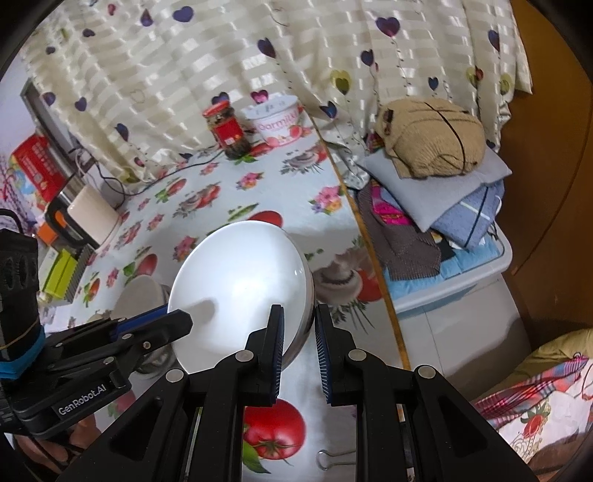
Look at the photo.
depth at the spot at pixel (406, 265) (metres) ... 0.513
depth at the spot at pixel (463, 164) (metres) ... 0.376
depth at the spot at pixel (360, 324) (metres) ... 0.202
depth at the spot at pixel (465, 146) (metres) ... 0.355
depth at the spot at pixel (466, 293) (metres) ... 0.761
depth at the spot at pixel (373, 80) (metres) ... 0.426
